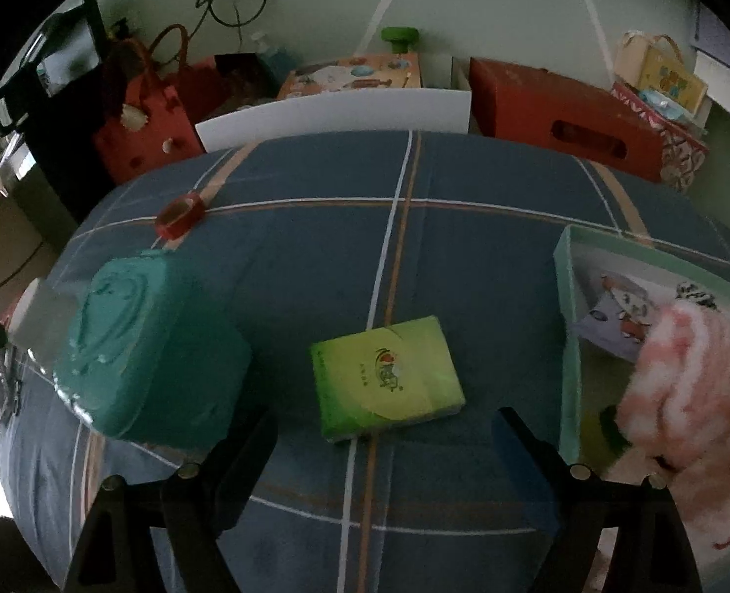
Prompt: How far off is the point at x=427, y=222 from whoever took this picture in cm? Answer in a sentence.
Response: It's about 21.1 cm away.

Prompt: I'd like the distance from the camera to the point at x=328, y=191. Answer in cm. Tell me briefly.
Response: Depth: 24.7 cm.

Prompt: Straight-line distance, the point at x=427, y=222 to the point at x=328, y=191 in cm? Tell me briefly.
Response: Around 9.1 cm, point to point.

Prompt: Camera distance of the point at x=413, y=446 in cm? Tell me briefly.
Response: Depth: 12.8 cm.

